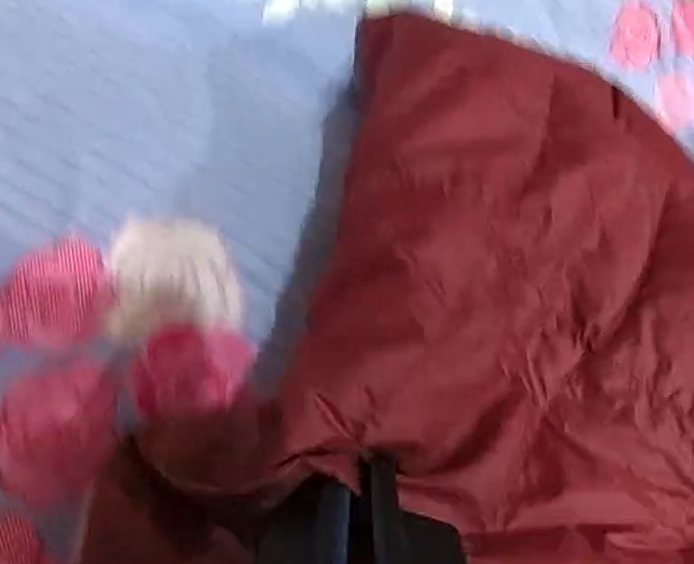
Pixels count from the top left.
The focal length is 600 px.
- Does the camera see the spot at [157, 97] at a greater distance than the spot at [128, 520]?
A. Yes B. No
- A.
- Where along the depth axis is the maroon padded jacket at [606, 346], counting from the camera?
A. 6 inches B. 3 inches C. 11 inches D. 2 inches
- A.
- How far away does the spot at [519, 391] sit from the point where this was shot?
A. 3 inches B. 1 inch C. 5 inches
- C.
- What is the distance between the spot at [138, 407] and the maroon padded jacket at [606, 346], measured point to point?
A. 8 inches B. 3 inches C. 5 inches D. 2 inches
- C.
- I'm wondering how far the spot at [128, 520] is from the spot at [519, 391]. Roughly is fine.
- 4 inches
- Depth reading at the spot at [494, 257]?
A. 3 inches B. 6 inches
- B.
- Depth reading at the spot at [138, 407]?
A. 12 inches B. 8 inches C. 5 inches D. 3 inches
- C.
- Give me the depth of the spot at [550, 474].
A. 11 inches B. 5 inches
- B.
